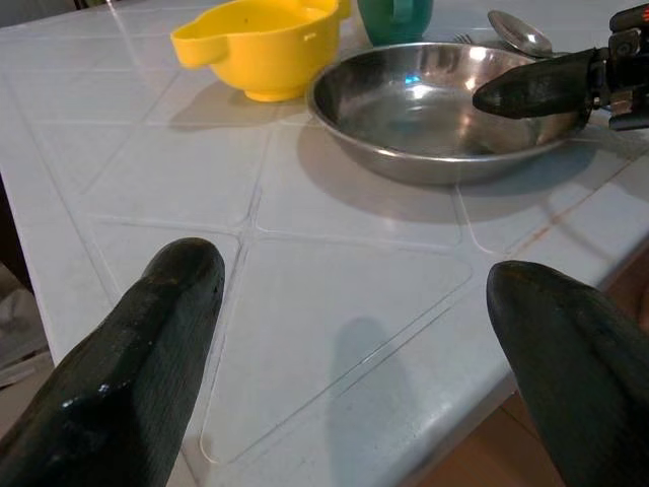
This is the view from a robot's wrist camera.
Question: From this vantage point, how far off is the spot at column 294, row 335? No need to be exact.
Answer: Estimated at 6 in.

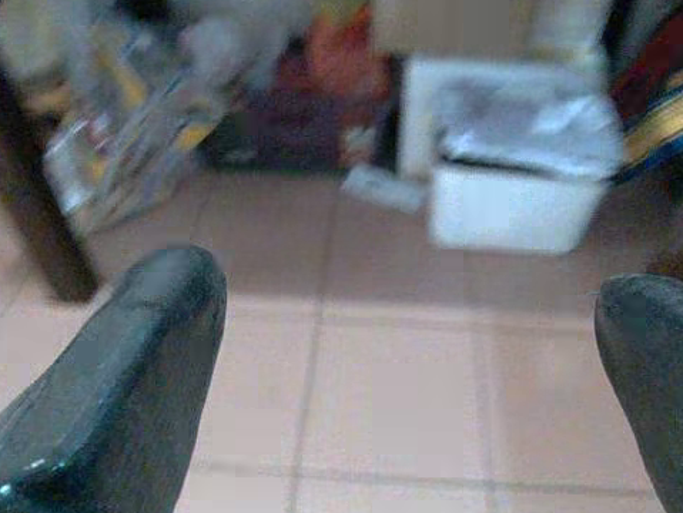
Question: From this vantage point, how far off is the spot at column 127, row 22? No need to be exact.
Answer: Estimated at 42 in.

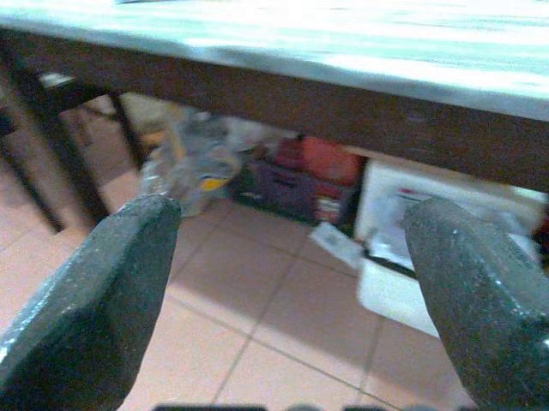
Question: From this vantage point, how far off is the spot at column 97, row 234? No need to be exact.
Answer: Estimated at 3 in.

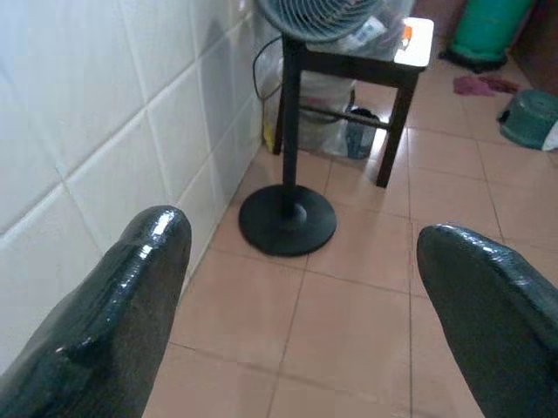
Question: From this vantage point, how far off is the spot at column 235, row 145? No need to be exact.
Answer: Estimated at 38 in.

